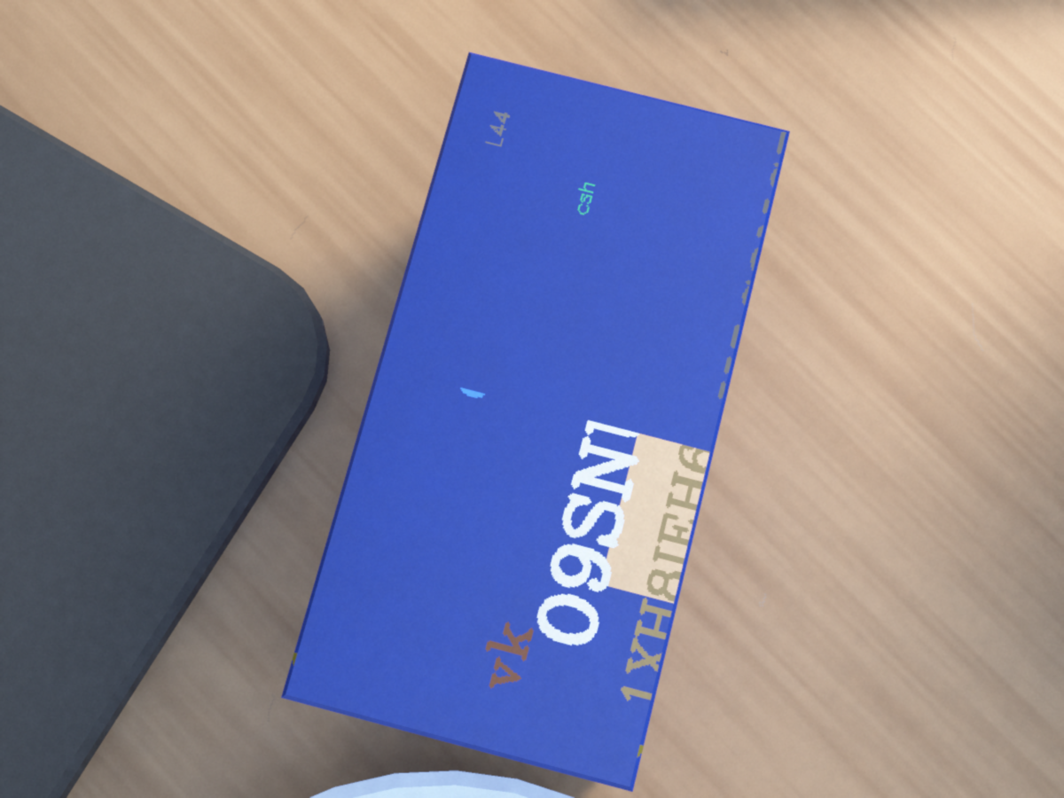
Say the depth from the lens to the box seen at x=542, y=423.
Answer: 0.284 m
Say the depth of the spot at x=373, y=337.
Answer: 0.371 m
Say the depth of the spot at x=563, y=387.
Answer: 0.285 m
